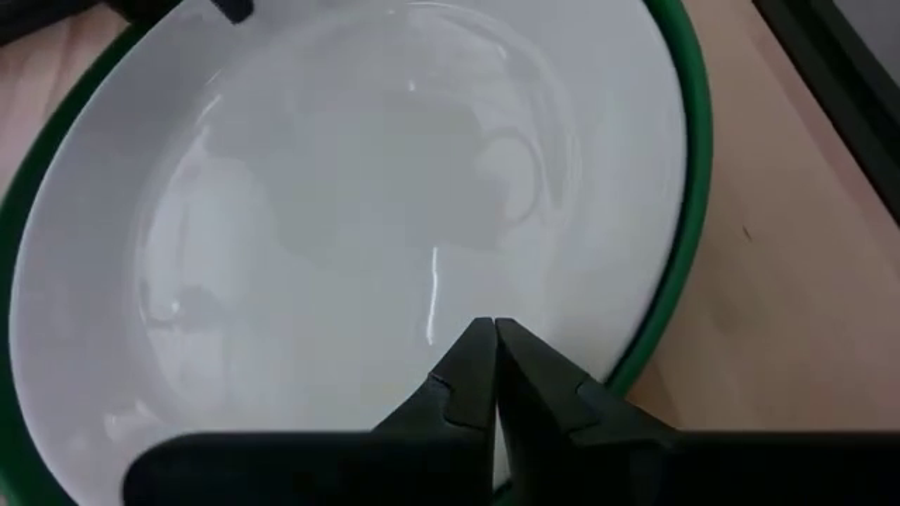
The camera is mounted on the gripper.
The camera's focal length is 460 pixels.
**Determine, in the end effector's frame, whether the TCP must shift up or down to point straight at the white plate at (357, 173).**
Up.

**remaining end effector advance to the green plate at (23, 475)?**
0.5 inches.

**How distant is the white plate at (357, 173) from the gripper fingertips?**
3.3 inches.

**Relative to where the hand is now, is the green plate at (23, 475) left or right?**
Left.

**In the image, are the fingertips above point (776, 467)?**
Yes.

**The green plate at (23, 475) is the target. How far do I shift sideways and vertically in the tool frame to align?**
Left 5.7 inches and down 2.2 inches.

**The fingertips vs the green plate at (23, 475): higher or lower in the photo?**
Higher.

